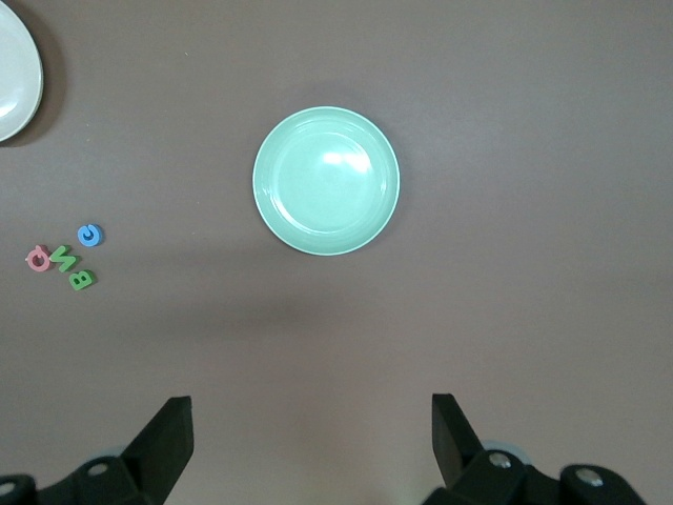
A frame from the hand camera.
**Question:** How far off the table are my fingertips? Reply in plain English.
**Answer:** To bring its tips level with the table, the hand must descend 424 millimetres.

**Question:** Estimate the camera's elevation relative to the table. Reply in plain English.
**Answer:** The camera is 576 millimetres above the table.

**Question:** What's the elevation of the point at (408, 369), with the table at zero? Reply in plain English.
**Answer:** The point at (408, 369) is 0 millimetres above the table.

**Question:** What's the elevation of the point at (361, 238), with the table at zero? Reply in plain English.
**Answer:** Measured up from the table, the point at (361, 238) is at 17 millimetres.

